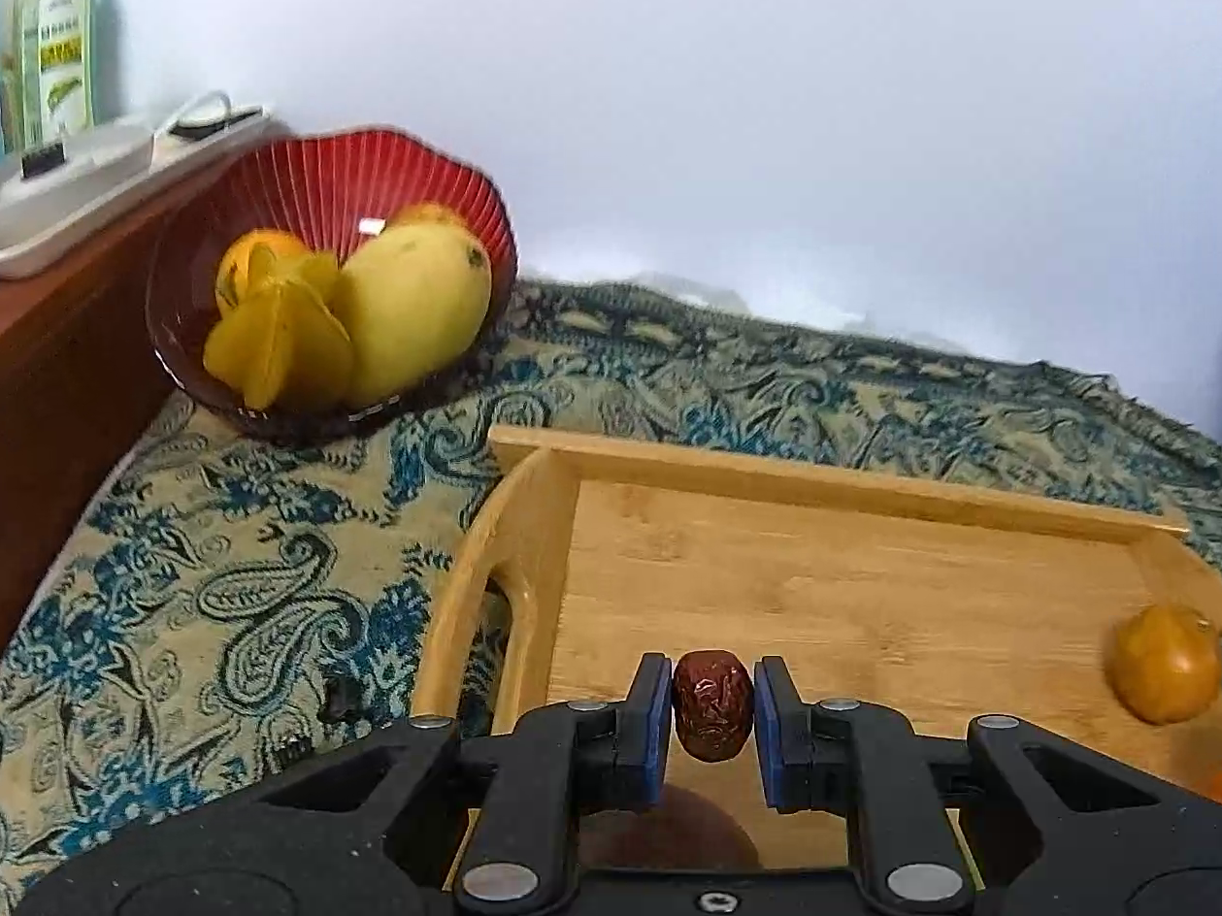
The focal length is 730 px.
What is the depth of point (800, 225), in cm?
55.8
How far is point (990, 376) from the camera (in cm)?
54.2
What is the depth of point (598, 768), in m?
0.097
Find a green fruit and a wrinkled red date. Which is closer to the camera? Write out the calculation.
Green fruit: at (410, 299), depth ~ 31.3 cm
Wrinkled red date: at (711, 689), depth ~ 13.8 cm
Compare the depths: 13.8 < 31.3
Closer: wrinkled red date
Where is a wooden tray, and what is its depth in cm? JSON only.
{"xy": [939, 602], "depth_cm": 30.6}
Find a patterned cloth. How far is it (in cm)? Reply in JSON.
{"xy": [232, 571], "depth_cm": 25.9}
